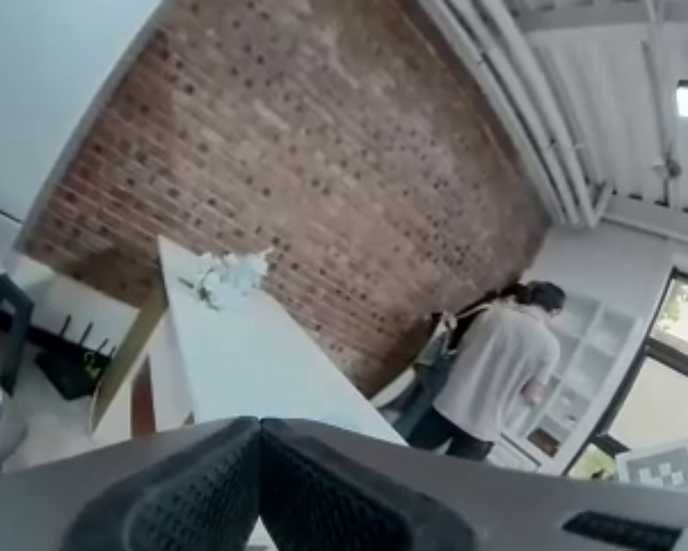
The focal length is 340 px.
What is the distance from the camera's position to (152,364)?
0.925 metres

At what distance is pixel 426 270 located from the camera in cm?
237.7

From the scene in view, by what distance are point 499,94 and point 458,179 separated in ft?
1.971

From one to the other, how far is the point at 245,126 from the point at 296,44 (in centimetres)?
45.8

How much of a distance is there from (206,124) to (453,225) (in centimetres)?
173.6

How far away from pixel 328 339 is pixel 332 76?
145.6 cm

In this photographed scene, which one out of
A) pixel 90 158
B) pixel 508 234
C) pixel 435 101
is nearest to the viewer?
pixel 90 158

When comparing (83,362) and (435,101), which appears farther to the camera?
(435,101)

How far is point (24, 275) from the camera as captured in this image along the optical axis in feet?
3.329

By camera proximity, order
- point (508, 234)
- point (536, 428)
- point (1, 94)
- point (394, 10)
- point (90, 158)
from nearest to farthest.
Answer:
1. point (1, 94)
2. point (90, 158)
3. point (394, 10)
4. point (536, 428)
5. point (508, 234)

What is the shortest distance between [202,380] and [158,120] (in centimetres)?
115.8

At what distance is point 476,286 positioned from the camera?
9.172 feet

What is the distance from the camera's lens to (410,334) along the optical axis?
8.264 feet

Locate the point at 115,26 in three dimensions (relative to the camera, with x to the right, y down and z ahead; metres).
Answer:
(-0.487, -0.570, 0.548)

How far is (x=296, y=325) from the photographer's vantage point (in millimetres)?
1299

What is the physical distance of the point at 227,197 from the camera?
1.446m

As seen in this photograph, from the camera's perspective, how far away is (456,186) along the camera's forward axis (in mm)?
2274

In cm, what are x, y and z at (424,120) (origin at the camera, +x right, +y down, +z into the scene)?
(49.2, -88.9, 193.5)

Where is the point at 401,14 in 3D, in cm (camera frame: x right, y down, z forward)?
(37.6, -138.5, 161.8)

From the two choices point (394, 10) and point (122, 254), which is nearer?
point (122, 254)

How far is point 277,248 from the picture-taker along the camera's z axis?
1682 millimetres

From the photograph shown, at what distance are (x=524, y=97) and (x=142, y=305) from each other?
7.931 feet

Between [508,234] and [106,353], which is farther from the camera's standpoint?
[508,234]
